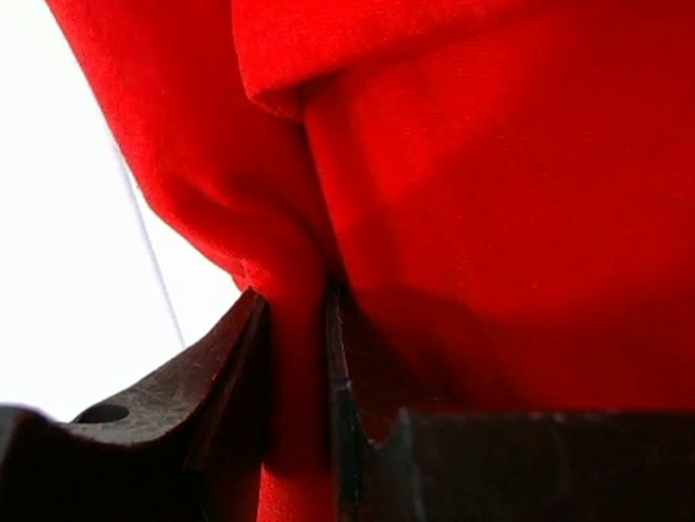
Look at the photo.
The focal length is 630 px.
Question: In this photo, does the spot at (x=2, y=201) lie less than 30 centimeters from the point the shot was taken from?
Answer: no

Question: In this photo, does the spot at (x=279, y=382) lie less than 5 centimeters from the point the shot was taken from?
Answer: no

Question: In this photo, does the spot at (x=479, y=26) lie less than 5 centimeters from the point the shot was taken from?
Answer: no

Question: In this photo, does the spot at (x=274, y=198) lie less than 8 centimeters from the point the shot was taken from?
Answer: no

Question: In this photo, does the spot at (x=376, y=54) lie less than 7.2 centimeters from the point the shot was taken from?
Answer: no

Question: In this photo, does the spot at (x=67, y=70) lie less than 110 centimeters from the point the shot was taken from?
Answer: yes

